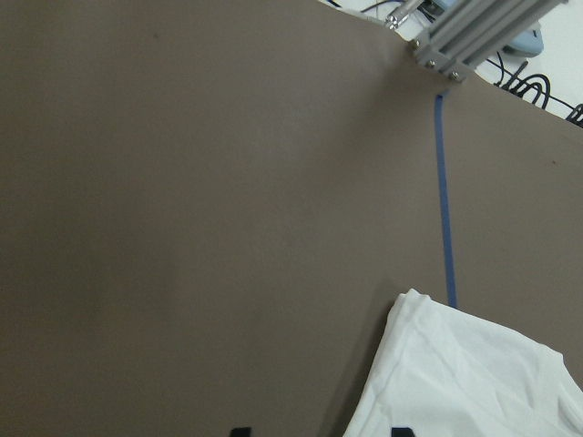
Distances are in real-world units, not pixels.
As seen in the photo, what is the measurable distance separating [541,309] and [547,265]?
0.05 metres

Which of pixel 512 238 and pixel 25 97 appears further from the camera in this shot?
pixel 512 238

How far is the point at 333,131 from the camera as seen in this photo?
0.36 metres

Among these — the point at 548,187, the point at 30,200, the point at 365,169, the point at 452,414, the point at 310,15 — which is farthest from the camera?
the point at 548,187

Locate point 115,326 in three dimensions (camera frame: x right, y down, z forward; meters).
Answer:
(-0.099, 0.059, 0.236)

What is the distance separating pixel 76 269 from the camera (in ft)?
0.78

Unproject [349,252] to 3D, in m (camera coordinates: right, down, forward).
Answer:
(0.044, 0.024, 0.325)

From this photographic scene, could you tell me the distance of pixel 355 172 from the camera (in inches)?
14.00

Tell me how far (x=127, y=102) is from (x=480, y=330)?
330 mm

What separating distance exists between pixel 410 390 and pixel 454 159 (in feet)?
0.75

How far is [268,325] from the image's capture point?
276 millimetres

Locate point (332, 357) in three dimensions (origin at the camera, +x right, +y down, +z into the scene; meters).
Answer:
(0.027, 0.093, 0.289)

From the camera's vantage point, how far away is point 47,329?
222 mm

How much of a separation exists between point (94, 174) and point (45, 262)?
0.06 meters

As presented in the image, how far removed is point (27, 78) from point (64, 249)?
0.11 meters

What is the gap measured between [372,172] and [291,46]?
131 millimetres

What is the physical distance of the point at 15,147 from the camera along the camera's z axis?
0.24 metres

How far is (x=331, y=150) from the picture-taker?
1.154ft

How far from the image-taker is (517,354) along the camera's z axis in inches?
14.56

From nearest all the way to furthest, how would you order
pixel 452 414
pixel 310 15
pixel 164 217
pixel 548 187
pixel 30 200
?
pixel 30 200
pixel 164 217
pixel 452 414
pixel 310 15
pixel 548 187

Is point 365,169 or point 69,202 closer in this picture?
point 69,202

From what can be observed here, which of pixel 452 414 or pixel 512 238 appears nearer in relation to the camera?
pixel 452 414

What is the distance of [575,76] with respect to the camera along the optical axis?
0.80 meters
